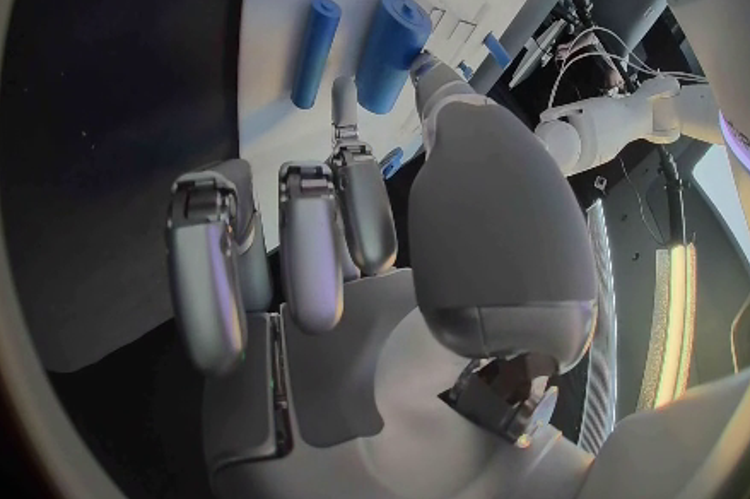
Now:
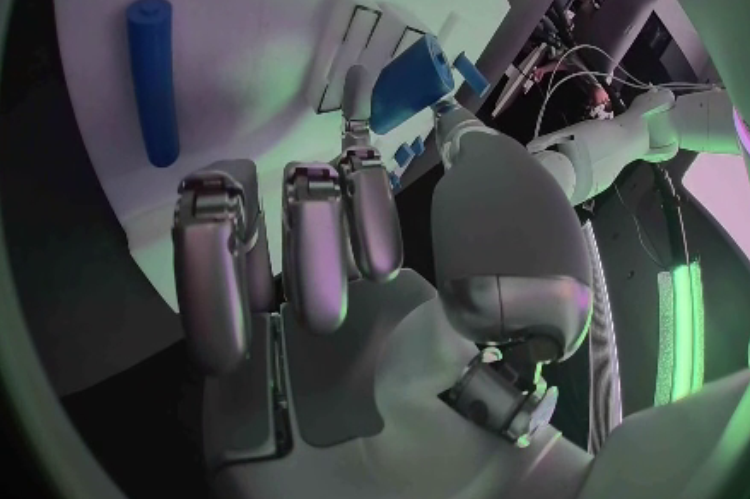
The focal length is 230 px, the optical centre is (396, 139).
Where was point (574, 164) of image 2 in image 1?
[581, 135]
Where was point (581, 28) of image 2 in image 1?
[600, 8]
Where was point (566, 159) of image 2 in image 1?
[573, 130]
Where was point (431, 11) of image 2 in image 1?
[470, 2]
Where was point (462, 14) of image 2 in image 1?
[492, 2]
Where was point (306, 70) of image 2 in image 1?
hidden
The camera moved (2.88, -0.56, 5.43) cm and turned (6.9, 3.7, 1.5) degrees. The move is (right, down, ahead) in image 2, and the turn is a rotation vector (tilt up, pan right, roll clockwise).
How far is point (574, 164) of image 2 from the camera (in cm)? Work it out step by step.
In image 1: (581, 135)
Lens distortion: too large to triangulate
Estimated depth ≈ 32.1 cm
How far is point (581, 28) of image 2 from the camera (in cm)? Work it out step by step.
In image 1: (600, 8)
Lens distortion: too large to triangulate
Estimated depth ≈ 104.3 cm
